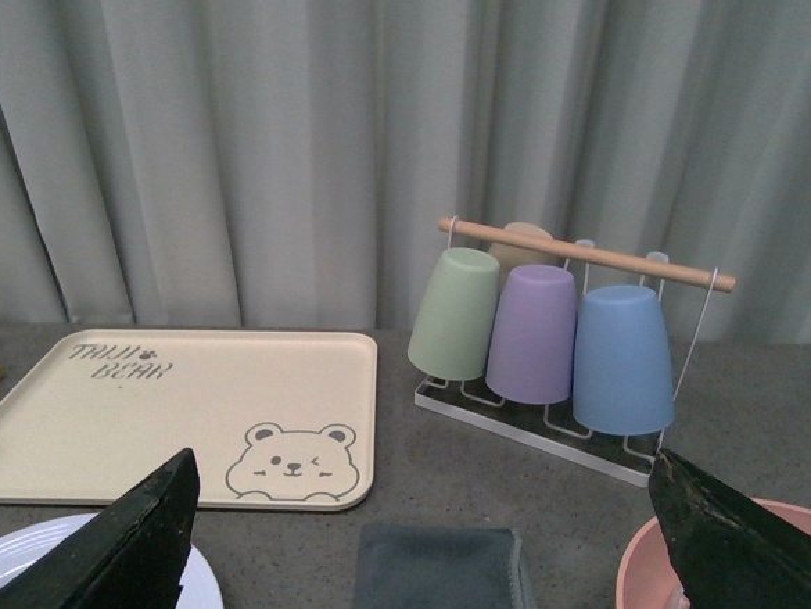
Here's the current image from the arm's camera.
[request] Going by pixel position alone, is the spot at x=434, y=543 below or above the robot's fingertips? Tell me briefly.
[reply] In the picture, the spot at x=434, y=543 is below the robot's fingertips.
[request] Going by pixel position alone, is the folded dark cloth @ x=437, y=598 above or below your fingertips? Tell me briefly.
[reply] The folded dark cloth @ x=437, y=598 appears below the fingertips in the camera image.
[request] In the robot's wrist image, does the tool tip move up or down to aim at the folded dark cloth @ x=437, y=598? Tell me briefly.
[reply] Down, in its own frame.
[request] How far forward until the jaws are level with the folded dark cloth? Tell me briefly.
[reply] Approximately 162 millimeters.
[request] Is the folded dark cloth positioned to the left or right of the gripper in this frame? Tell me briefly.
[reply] Looks like right.
